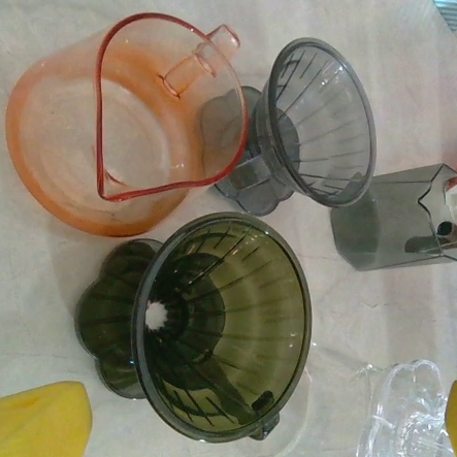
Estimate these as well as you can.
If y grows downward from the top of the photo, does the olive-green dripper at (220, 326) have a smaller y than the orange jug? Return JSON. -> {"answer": "no"}
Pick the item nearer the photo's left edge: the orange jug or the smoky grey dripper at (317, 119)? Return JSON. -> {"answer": "the orange jug"}
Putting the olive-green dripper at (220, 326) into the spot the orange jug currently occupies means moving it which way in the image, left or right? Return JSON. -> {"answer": "left"}
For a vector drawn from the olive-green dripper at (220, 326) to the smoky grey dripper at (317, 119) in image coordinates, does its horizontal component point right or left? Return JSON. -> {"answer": "right"}
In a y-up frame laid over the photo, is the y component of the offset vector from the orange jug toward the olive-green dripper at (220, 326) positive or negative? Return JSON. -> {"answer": "negative"}
